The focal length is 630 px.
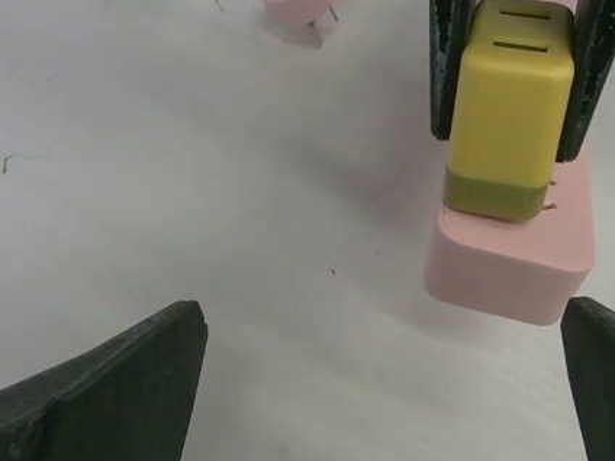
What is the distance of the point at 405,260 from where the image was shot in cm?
24.8

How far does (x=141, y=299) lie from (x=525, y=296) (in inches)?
5.35

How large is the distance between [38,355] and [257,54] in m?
0.172

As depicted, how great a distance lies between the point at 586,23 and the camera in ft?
0.422

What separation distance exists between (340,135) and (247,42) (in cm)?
7.5

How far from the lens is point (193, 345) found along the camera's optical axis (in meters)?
0.143

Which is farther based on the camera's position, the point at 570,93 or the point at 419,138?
the point at 419,138

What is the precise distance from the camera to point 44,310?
22.9cm

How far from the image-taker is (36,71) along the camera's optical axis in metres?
0.298

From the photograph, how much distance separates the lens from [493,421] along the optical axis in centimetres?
21.1

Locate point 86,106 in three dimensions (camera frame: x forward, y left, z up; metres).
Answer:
(0.287, 0.094, 0.054)

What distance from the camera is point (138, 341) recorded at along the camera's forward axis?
117mm

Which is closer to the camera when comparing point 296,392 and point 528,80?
point 528,80

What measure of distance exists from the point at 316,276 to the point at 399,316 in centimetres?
3.5

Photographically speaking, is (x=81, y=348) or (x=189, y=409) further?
(x=81, y=348)

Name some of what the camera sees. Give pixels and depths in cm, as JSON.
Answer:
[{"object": "pink power strip", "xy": [508, 268], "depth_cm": 16.1}]

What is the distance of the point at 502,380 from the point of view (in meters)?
0.220

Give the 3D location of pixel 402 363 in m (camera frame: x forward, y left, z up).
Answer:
(0.222, -0.035, -0.048)
